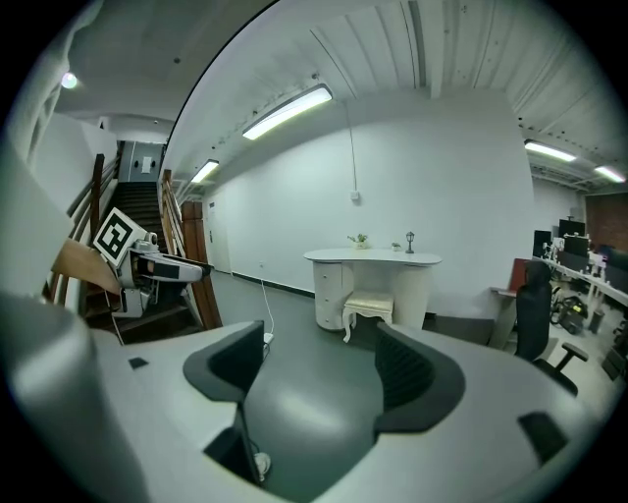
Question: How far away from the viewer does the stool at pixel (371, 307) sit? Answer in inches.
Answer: 43.4

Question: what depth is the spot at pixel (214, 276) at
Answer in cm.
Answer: 358.5

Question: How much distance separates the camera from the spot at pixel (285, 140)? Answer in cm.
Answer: 210.7

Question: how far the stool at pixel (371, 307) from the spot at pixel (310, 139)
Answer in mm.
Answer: 2259

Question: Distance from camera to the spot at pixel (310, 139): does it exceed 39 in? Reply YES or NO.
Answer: YES

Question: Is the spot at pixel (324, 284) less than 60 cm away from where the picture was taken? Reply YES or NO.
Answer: NO

